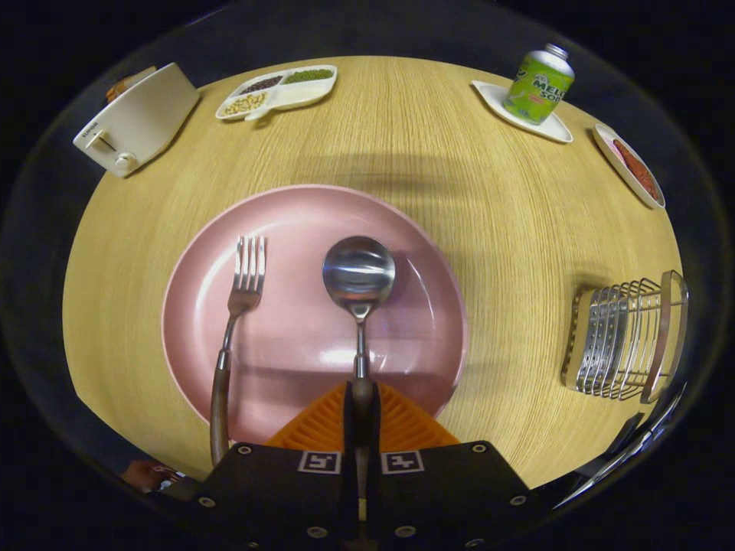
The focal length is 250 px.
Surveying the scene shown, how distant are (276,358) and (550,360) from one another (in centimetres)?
21.7

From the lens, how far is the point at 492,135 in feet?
0.675

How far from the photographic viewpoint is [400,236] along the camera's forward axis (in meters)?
0.161

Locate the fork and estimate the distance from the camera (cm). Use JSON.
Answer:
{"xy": [245, 297], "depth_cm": 16.4}

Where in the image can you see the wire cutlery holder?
(624, 336)

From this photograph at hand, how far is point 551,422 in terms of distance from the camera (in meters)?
0.141

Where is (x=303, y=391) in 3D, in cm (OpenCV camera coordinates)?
(-4.5, 9.3, 15.4)

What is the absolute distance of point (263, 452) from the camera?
5.9cm

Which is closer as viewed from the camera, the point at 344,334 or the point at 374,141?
the point at 344,334

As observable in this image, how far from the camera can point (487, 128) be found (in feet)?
0.685

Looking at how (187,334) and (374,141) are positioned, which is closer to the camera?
(187,334)

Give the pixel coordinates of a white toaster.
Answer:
(134, 122)

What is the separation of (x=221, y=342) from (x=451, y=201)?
22.0 centimetres

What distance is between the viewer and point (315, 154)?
0.668 feet

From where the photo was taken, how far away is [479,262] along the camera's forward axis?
17.6 cm

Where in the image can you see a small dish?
(628, 164)

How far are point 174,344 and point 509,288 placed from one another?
0.858 ft

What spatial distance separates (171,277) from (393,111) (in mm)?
278

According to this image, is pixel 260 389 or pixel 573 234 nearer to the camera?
pixel 260 389

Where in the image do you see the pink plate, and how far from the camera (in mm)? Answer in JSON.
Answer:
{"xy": [295, 222], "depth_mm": 176}

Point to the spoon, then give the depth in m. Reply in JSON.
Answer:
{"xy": [359, 277], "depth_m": 0.140}

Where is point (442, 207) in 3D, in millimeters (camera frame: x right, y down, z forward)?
(59, -62, 187)

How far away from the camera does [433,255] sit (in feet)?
0.490
